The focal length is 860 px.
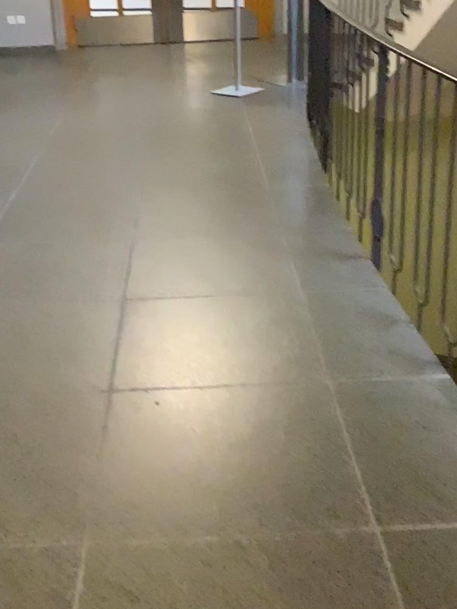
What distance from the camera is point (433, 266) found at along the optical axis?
2880 mm

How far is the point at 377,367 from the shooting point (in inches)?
111

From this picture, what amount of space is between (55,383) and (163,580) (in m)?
0.96

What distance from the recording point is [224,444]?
8.01 ft

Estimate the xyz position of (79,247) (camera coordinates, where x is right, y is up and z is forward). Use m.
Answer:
(-0.67, 0.26, 3.84)

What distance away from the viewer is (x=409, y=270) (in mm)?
3164

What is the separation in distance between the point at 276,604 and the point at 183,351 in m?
1.17

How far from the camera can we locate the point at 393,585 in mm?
1943

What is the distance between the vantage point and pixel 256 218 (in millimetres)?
4131

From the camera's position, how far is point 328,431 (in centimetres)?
249

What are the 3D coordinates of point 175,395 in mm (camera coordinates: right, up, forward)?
(-163, -280, 2683)

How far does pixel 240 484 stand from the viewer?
2274 mm

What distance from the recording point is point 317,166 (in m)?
4.89

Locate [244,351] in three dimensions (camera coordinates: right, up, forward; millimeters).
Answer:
(53, -157, 2932)
